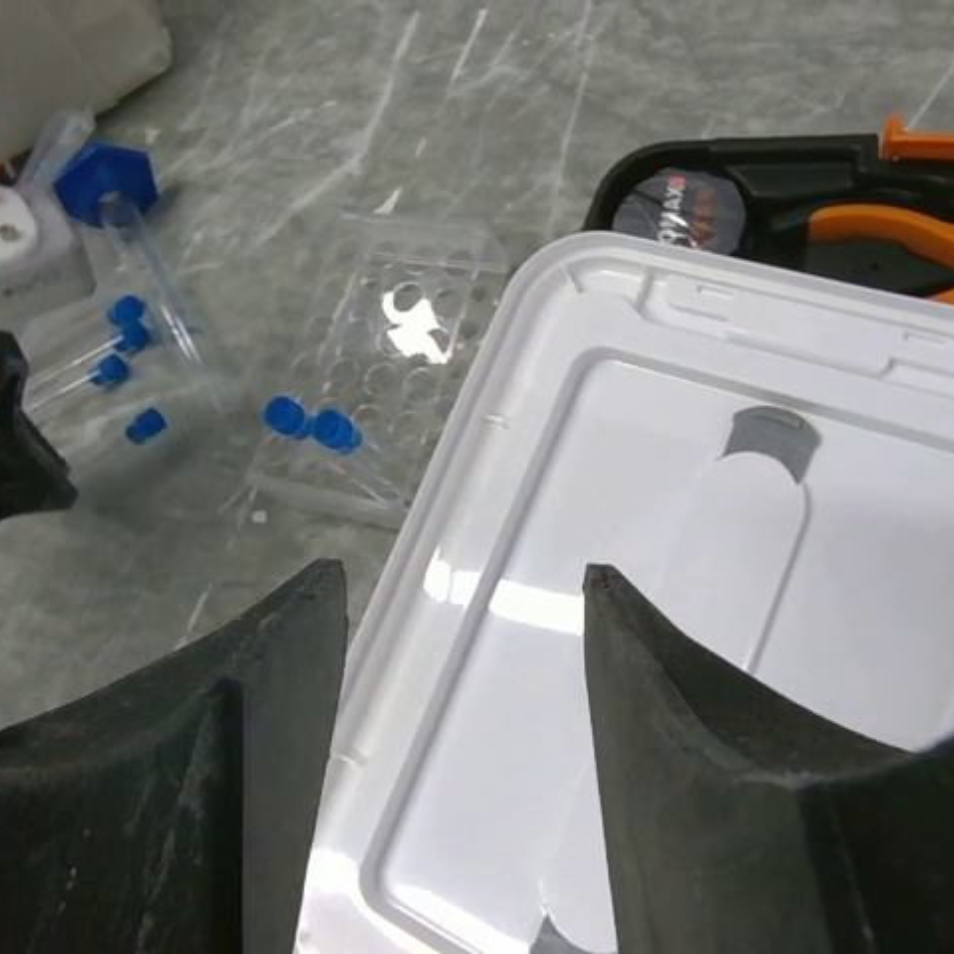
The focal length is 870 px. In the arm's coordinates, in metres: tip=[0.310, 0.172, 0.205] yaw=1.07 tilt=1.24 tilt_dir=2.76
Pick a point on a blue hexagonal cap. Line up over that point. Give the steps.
Blue hexagonal cap: at (108, 169)
Going straight down, the gripper lands at: (656, 691)
Error right in the picture ≈ -0.260 m
Error up in the picture ≈ 0.270 m
Picture right, in the arm's axes = (cos(yaw), sin(yaw)) = (cos(1.07), sin(1.07)) = (0.480, 0.877)
Picture up, in the arm's axes = (-sin(yaw), cos(yaw)) = (-0.877, 0.480)
Move = error right × picture right + error up × picture up = -0.260 × (0.480, 0.877) + 0.270 × (-0.877, 0.480) = (-0.362, -0.098) m
Target = tip + move = (0.310, 0.172) + (-0.362, -0.098) = (-0.052, 0.074) m
Distance to move = √((-0.362)² + (-0.098)²) = 0.375 m
Lined up to begin with (within 0.02 m)? 0.375 ≥ 0.02, so no
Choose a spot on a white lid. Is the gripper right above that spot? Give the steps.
White lid: at (909, 581)
Going straight down, the gripper lands at: (656, 691)
Error right in the picture ≈ 0.088 m
Error up in the picture ≈ 0.027 m
Picture right, in the arm's axes = (cos(yaw), sin(yaw)) = (cos(1.07), sin(1.07)) = (0.480, 0.877)
Picture up, in the arm's axes = (-sin(yaw), cos(yaw)) = (-0.877, 0.480)
Move = error right × picture right + error up × picture up = 0.088 × (0.480, 0.877) + 0.027 × (-0.877, 0.480) = (0.019, 0.090) m
Target = tip + move = (0.310, 0.172) + (0.019, 0.090) = (0.329, 0.262) m
Distance to move = √(0.019² + 0.090²) = 0.092 m
Lined up (within 0.02 m)? 0.092 ≥ 0.02, so no
